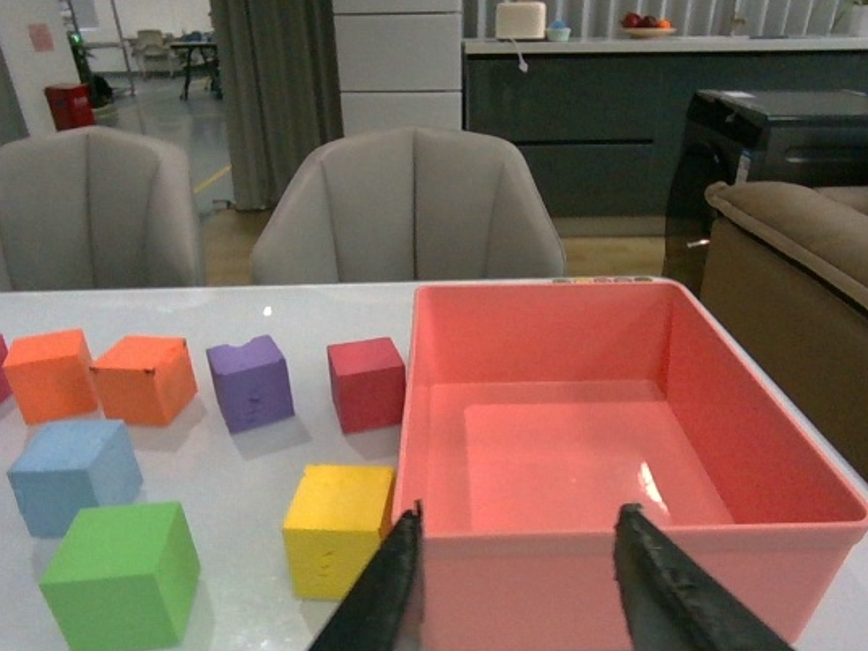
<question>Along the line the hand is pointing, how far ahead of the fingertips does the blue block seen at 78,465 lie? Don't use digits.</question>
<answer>Twenty-seven centimetres.</answer>
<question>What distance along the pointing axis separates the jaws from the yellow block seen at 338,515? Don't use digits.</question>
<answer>Twenty-two centimetres.</answer>
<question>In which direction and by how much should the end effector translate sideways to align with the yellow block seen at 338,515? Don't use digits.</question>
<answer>Left by seven centimetres.</answer>
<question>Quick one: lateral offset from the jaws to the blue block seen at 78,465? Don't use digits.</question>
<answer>Left by twenty-five centimetres.</answer>
